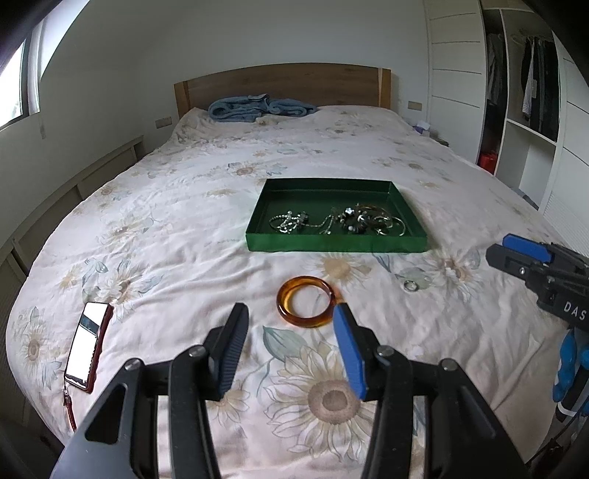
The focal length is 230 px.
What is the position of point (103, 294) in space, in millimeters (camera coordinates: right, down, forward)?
(-340, 84, 298)

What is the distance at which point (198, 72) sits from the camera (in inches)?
53.34

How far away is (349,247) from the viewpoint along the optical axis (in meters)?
0.348

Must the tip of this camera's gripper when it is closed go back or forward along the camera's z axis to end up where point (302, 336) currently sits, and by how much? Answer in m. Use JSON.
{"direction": "forward", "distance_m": 0.120}

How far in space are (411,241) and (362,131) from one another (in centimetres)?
103.7

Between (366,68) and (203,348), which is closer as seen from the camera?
(203,348)

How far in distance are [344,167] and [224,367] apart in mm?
665

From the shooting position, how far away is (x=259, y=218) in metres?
0.429

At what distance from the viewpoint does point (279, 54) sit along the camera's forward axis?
52.53 inches

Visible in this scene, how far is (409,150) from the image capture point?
819 mm

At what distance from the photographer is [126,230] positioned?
443mm

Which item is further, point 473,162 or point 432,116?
point 432,116

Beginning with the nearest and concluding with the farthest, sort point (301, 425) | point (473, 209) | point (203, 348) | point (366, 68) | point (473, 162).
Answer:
point (203, 348), point (301, 425), point (473, 209), point (473, 162), point (366, 68)

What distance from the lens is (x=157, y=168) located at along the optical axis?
833 millimetres

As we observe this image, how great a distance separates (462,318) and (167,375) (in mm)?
334

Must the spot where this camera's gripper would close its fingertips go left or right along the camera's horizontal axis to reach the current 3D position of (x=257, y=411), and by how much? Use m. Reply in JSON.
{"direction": "left", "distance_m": 0.034}

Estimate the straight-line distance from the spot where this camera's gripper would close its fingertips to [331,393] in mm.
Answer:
135

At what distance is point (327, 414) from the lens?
176mm

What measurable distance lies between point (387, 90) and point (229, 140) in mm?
1493

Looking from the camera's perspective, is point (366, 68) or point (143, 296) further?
point (366, 68)

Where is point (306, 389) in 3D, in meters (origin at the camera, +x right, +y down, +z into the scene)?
(0.015, 0.144, 0.199)

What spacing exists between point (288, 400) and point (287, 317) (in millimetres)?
101

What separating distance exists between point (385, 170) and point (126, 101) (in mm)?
2095

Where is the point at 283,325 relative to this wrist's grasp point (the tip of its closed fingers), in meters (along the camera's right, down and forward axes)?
(-0.009, 0.058, 0.132)

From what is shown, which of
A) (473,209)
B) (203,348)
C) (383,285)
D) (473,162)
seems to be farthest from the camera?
(473,162)

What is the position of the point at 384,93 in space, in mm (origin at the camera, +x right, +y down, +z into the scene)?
(819, -1354, 1525)

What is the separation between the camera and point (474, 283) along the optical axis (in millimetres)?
275
